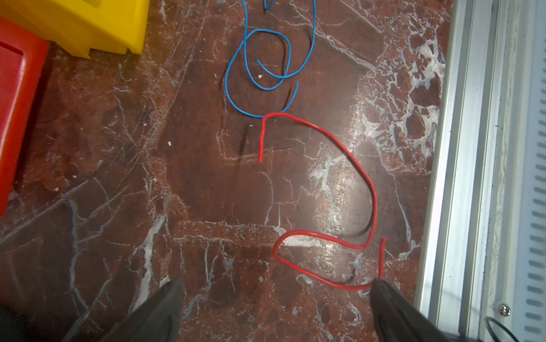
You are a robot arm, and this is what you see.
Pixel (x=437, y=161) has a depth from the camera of 0.21 m.
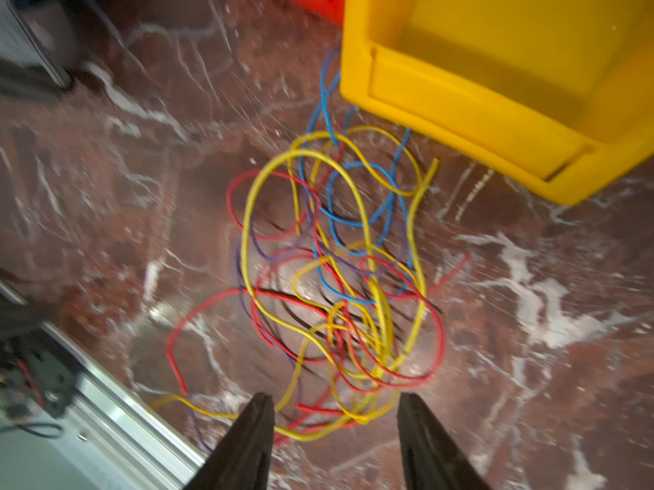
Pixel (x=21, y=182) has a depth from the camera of 0.27 m.
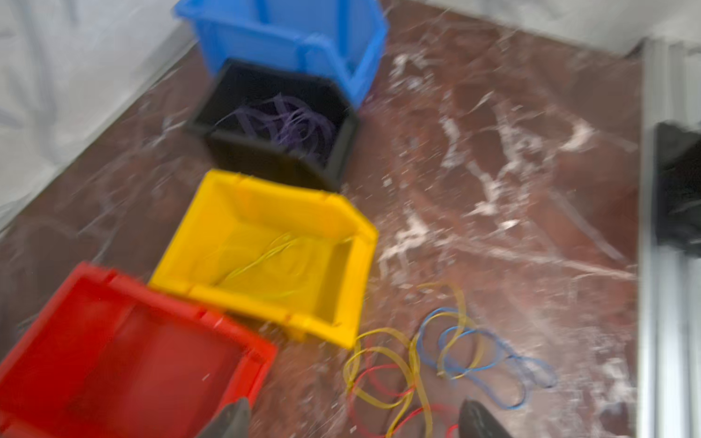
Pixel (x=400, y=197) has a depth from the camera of 0.41 m.
